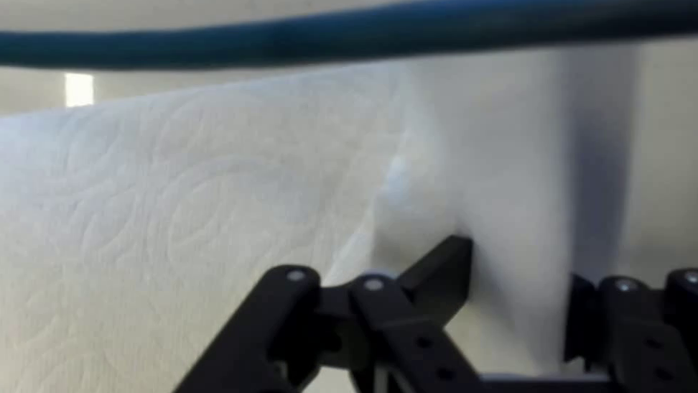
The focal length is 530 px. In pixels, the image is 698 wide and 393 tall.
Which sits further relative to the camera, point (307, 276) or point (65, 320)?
point (65, 320)

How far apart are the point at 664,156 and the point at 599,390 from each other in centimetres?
9.7

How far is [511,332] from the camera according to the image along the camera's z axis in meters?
0.149

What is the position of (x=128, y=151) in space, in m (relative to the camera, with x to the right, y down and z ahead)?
(-0.070, -0.014, 0.171)

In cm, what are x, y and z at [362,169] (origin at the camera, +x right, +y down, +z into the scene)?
(0.4, -0.8, 16.8)

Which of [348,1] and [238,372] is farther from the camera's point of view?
[348,1]

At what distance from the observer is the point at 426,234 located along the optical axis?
0.546 ft

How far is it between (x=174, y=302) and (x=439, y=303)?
9.2 centimetres

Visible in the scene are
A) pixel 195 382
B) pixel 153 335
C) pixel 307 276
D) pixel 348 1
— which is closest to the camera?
pixel 195 382

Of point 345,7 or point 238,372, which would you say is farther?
point 345,7

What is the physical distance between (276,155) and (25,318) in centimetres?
10.5

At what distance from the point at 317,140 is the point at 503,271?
6.9cm

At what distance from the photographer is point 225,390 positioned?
9.0cm

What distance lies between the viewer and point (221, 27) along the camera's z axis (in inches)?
6.23

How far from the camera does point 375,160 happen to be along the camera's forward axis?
0.549 ft

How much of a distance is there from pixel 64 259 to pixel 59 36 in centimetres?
7.1

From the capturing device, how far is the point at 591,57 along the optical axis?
0.496ft

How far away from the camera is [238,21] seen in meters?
0.160

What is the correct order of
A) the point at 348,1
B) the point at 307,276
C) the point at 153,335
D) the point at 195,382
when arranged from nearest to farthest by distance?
1. the point at 195,382
2. the point at 307,276
3. the point at 348,1
4. the point at 153,335

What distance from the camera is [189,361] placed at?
184mm

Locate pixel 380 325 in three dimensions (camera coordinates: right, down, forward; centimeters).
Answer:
(0.6, 2.6, 10.5)

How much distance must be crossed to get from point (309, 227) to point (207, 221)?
1.32 inches

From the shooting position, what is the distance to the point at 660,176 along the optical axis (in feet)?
0.520
